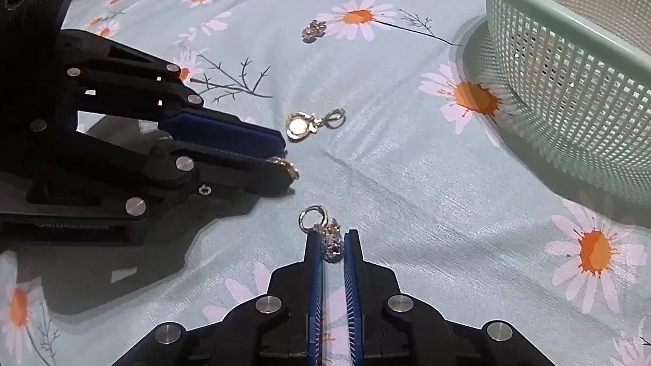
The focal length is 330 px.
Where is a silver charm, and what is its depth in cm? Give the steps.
Location: (301, 125)
Endpoints: (286, 130), (344, 111)
Size in pixels = √((344 - 286)² + (130 - 111)²) = 61 px
True size ≈ 3.1 cm
Depth = focal length × true size / size in pixels = 330 × 3.1 / 61 = 16.8 cm
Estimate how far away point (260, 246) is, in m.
0.12
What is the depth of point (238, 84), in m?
0.19
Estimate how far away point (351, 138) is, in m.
0.15
